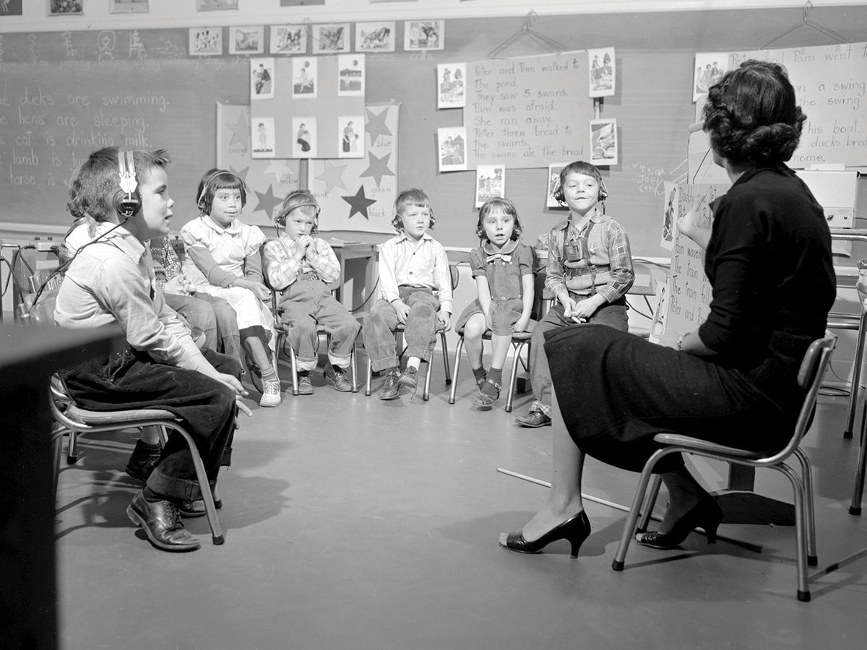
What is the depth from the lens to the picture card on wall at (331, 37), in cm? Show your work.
Opposite edges: (311, 38), (350, 38)
Actual size parallel to the image plane ≈ 26.0 cm
Size in pixels = 350 - 311 = 39 px
Focal length ≈ 830 px
Distance from the camera = focal length * actual size / size in pixels = 830 * 26.0 / 39 = 553.3 cm
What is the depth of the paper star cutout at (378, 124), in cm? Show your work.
Opposite edges: (380, 106), (380, 141)
Actual size parallel to the image plane ≈ 23.5 cm
Size in pixels = 141 - 106 = 35 px
Distance from the camera = focal length * actual size / size in pixels = 830 * 23.5 / 35 = 557.3 cm
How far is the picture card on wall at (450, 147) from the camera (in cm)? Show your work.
Opposite edges: (451, 127), (453, 172)
Actual size parallel to the image plane ≈ 29.1 cm
Size in pixels = sqrt((453 - 451)^2 + (172 - 127)^2) = 45 px
Distance from the camera = focal length * actual size / size in pixels = 830 * 29.1 / 45 = 536.7 cm
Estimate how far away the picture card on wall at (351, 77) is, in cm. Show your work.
Opposite edges: (352, 54), (351, 96)
Actual size parallel to the image plane ≈ 28.6 cm
Size in pixels = sqrt((352 - 351)^2 + (96 - 54)^2) = 42 px
Distance from the camera = focal length * actual size / size in pixels = 830 * 28.6 / 42 = 565.2 cm
